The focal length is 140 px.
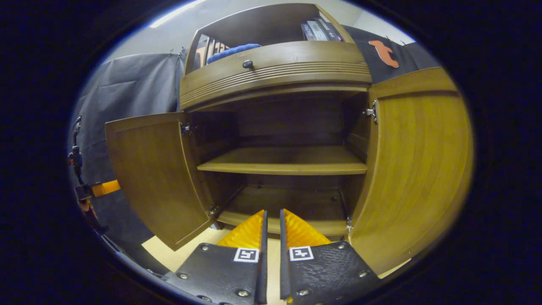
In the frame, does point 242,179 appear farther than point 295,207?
Yes

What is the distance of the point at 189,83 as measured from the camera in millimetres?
319

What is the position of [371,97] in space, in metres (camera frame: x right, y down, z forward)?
(0.225, -0.148, 0.218)

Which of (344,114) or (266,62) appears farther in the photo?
(344,114)

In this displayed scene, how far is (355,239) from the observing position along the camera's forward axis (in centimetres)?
28.5

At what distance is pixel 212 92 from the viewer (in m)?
0.306

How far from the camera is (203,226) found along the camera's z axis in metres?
0.422

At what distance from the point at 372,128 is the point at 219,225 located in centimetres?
67.9

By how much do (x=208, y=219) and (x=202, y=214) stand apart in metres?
0.045

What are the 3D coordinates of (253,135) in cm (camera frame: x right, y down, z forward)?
(-9.3, -11.8, 69.5)

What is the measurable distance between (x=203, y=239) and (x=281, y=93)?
661mm

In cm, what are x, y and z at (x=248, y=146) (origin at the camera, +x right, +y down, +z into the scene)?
(-11.7, -5.1, 67.5)

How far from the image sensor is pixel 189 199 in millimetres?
387

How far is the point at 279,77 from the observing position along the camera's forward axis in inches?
10.10

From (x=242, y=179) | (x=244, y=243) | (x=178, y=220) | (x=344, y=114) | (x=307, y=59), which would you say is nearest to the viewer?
(x=244, y=243)

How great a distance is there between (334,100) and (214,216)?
795 millimetres

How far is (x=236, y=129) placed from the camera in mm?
691

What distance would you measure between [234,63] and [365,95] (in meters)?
0.347

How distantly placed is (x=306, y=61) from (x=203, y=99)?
0.962ft

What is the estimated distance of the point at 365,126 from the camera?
0.970ft

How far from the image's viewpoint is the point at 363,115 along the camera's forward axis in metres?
0.295

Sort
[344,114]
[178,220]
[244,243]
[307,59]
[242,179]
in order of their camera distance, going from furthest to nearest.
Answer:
[242,179] → [344,114] → [178,220] → [307,59] → [244,243]

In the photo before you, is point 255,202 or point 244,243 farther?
point 255,202
